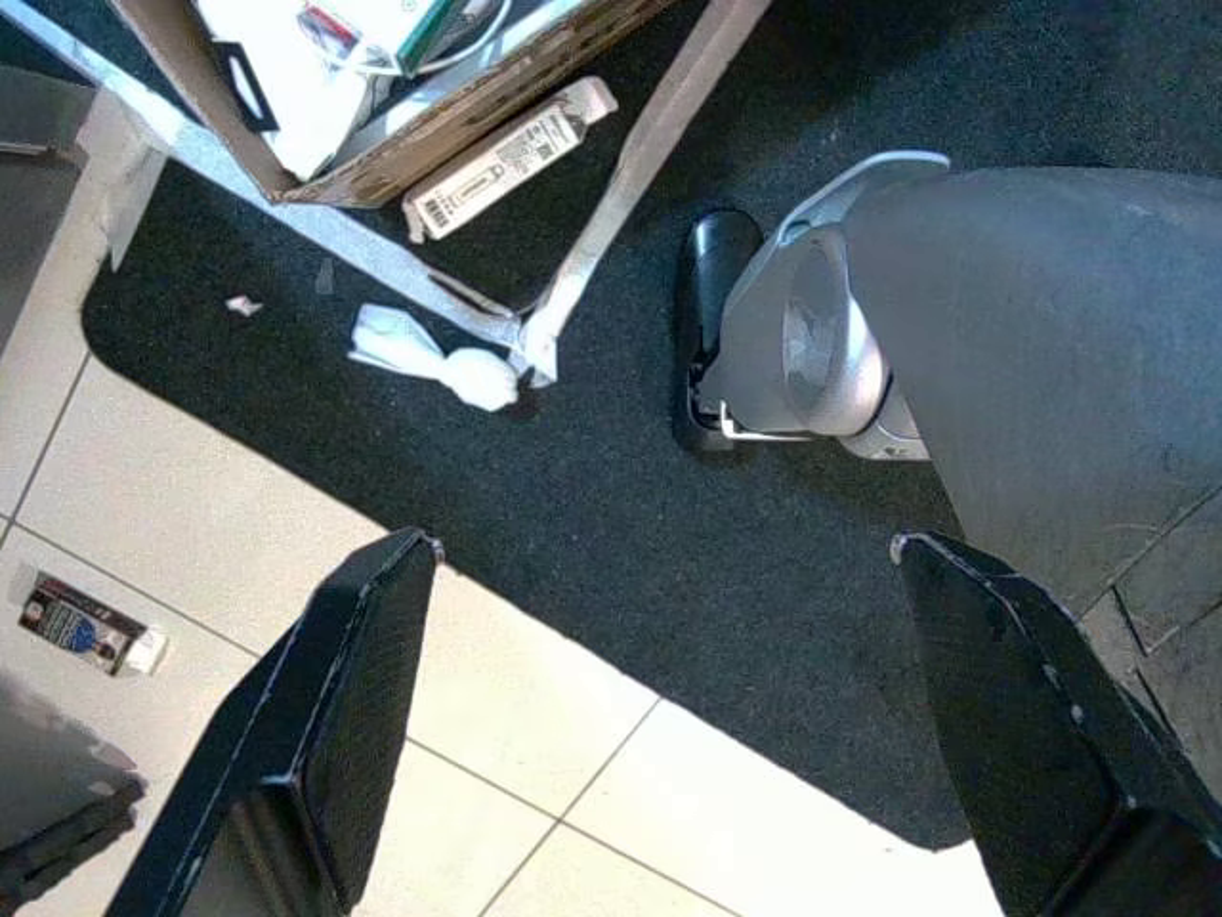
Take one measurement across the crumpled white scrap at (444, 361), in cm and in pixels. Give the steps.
Physical span ≈ 13.9 cm
Edge pixels: (355, 327), (515, 388)
Span in pixels = √((515 - 355)² + (388 - 327)²) = 171 px
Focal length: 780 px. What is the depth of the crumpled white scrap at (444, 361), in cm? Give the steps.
Depth = focal length × physical span / span in pixels = 780 × 13.9 / 171 = 63.4 cm
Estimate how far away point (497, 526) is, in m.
0.674
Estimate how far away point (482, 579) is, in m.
0.690
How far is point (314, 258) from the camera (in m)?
0.603
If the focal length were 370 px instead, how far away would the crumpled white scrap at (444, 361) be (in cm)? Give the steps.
Depth = focal length × physical span / span in pixels = 370 × 13.9 / 171 = 30.1 cm
